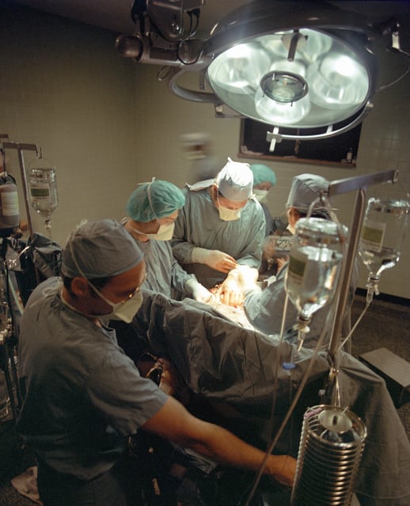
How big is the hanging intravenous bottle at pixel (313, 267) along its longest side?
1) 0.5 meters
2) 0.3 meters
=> 2)
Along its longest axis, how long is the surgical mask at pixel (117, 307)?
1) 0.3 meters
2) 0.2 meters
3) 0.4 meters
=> 1)
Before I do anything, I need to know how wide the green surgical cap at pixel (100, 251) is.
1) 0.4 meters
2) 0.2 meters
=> 2)
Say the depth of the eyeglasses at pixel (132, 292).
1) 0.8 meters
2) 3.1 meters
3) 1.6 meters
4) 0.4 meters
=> 3)
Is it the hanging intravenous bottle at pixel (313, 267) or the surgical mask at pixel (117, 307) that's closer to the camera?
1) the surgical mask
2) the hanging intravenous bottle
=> 2)
